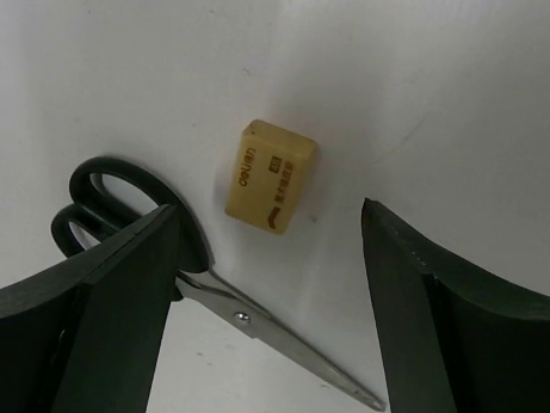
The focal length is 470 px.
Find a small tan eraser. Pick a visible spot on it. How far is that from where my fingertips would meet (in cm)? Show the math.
Where the fingertips would meet: pixel (270, 212), depth: about 14.9 cm
Small tan eraser: pixel (276, 156), depth: about 14.5 cm
Forward = object depth - fingertip depth = 14.5 - 14.9 = -0.4 cm
Right of the fingertips: about 0.2 cm
Down from the fingertips: about -1.8 cm
Distance = sqrt(forward^2 + right^2 + down^2) = sqrt((-0.4)^2 + 0.2^2 + (-1.8)^2) = 1.9 cm
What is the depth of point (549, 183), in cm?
13.6
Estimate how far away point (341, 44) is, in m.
0.136
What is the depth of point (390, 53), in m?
0.133
